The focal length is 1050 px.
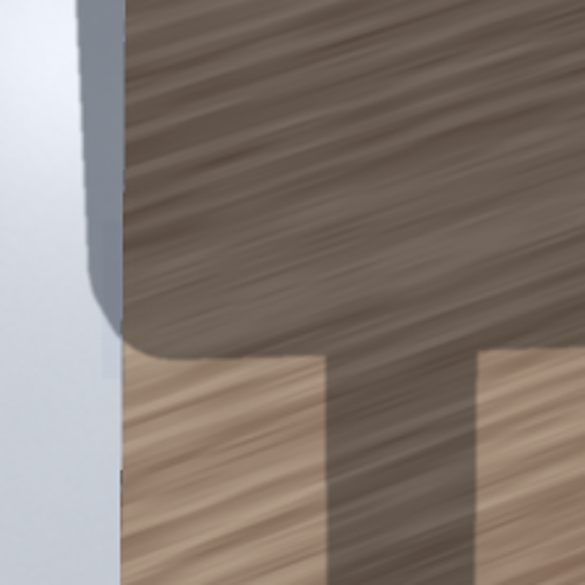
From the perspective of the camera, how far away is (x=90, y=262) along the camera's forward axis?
0.108 metres

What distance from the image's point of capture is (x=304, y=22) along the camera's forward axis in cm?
10.5

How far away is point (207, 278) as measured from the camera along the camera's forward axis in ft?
0.359

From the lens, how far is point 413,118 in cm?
10.7

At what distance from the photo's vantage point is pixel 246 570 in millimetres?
116

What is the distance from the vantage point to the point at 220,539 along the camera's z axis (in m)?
0.115
